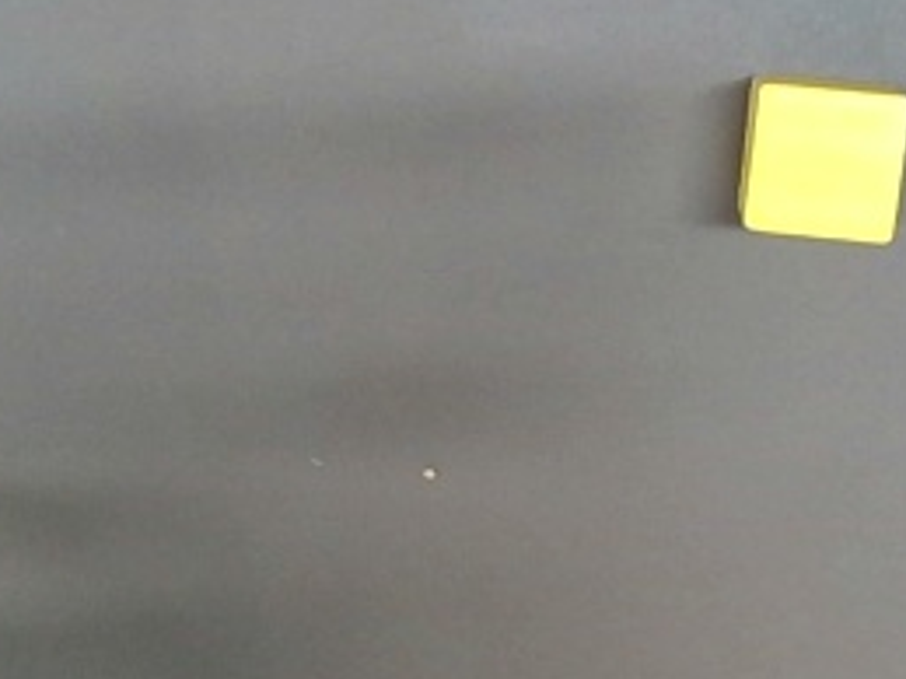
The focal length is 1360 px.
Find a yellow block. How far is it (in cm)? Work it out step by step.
Pixel: (823, 148)
Edge pixels: (747, 152), (904, 168)
Apparent size = √((904 − 747)² + (168 − 152)²) = 158 px
Actual size ≈ 5.1 cm
Distance from the camera = focal length × actual size / apparent size = 1360 × 5.1 / 158 = 43.9 cm
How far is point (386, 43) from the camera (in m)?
0.492
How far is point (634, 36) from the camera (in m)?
0.484
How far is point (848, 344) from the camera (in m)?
0.503
